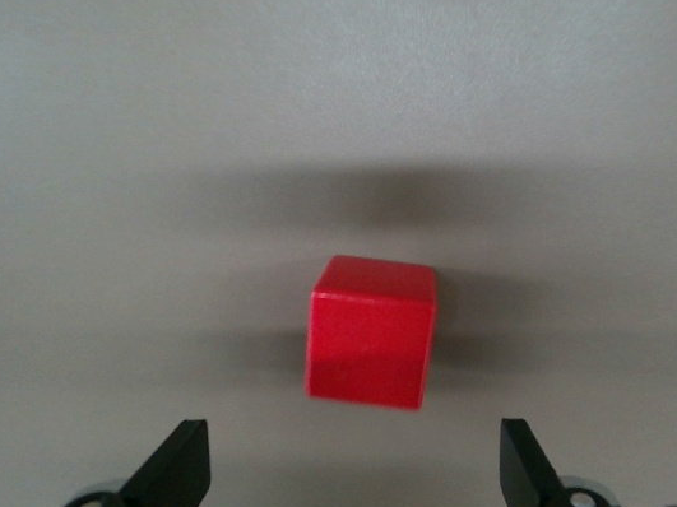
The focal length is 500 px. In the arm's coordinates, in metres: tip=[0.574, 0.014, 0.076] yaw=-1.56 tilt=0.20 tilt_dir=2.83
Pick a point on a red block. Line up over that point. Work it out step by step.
Red block: at (372, 314)
Spot straight below the gripper: (367, 369)
Error right in the image: about 0.003 m
Error up in the image: about 0.025 m
Image right, in the arm's axes = (cos(yaw), sin(yaw)) = (cos(-1.56), sin(-1.56)) = (0.011, -1.000)
Image up, in the arm's axes = (-sin(yaw), cos(yaw)) = (1.000, 0.011)
Move = error right * image right + error up * image up = 0.003 * (0.011, -1.000) + 0.025 * (1.000, 0.011) = (0.025, -0.003) m
New position = tip + move = (0.574, 0.014) + (0.025, -0.003) = (0.599, 0.011) m
Length of the move = sqrt(0.025^2 + (-0.003)^2) = 0.025 m
Lined up already (within 0.02 m)? 0.025 >= 0.02, so no
